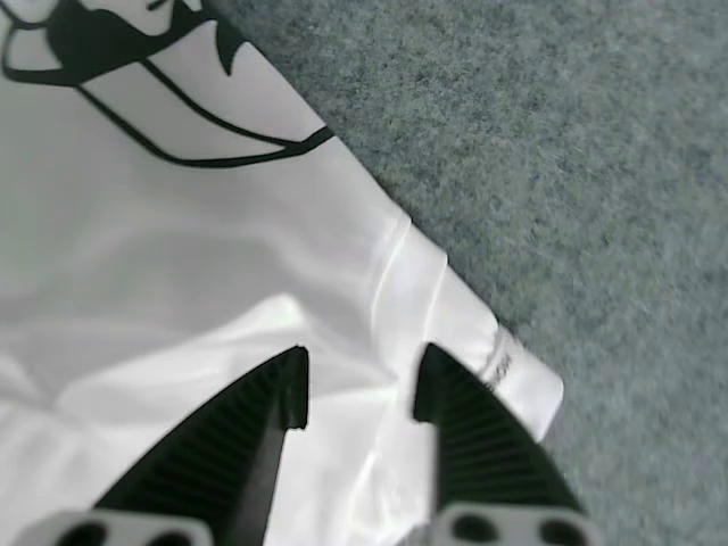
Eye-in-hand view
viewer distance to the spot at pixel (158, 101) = 16.8 cm.
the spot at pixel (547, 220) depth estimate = 19.2 cm.
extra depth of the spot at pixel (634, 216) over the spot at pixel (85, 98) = 3.4 cm.
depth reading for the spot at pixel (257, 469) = 9.3 cm.
